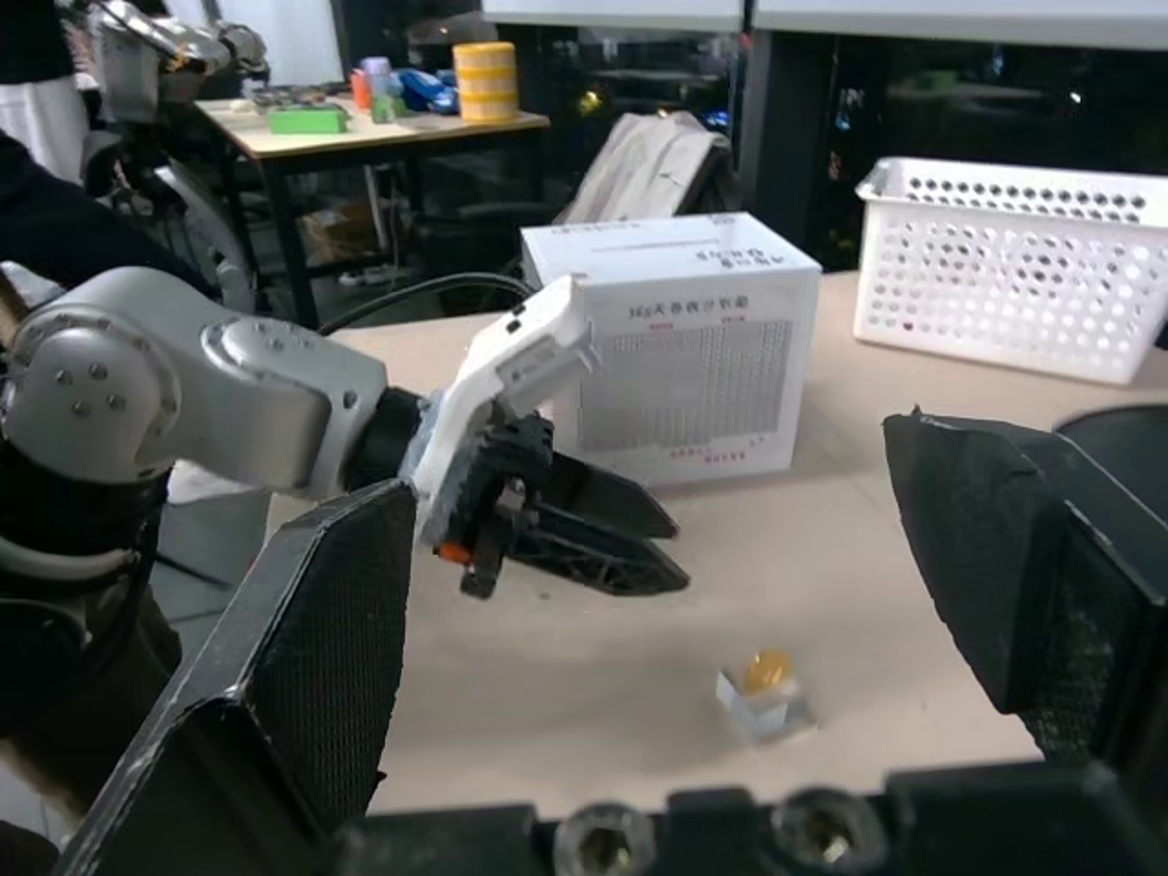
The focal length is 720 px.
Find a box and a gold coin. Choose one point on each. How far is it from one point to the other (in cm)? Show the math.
Box: at (699, 300), depth ~ 40.8 cm
Gold coin: at (769, 667), depth ~ 33.2 cm
Offset across the image ~ 18.6 cm
Depth offset = 40.8 - 33.2 = 7.6 cm
Distance = sqrt(offset across the image**2 + depth offset**2) = sqrt(18.6**2 + 7.6**2) = 20.1 cm
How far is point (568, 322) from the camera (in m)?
0.237
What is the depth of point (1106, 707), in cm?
6.2
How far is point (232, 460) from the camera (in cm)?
25.1
